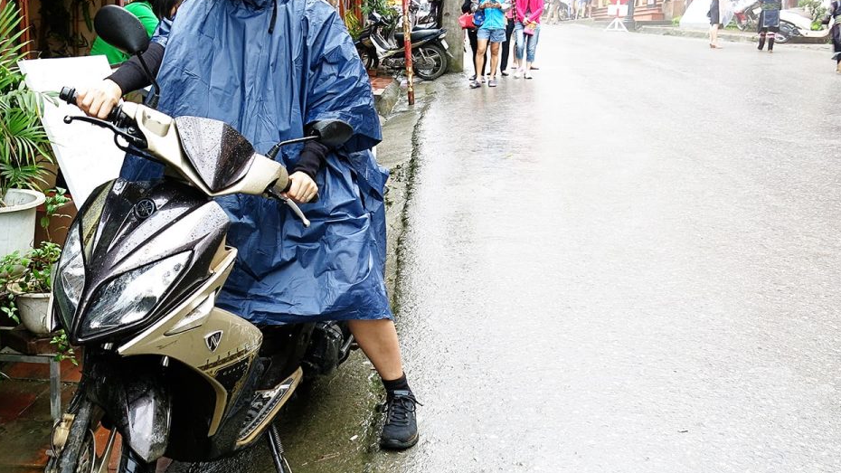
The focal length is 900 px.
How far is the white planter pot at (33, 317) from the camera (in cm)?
360.5
